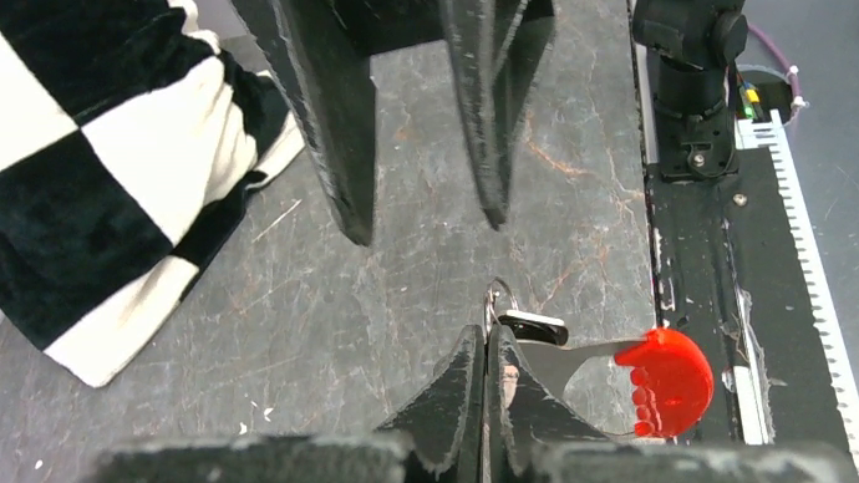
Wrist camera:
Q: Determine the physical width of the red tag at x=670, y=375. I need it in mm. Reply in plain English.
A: The estimated width of the red tag at x=670, y=375 is 25 mm.
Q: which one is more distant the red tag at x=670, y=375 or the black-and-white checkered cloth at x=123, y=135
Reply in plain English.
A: Of the red tag at x=670, y=375 and the black-and-white checkered cloth at x=123, y=135, the one with the larger depth is the black-and-white checkered cloth.
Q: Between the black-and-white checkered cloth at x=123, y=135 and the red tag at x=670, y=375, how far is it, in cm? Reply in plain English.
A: The estimated distance from the black-and-white checkered cloth at x=123, y=135 to the red tag at x=670, y=375 is 55.5 cm.
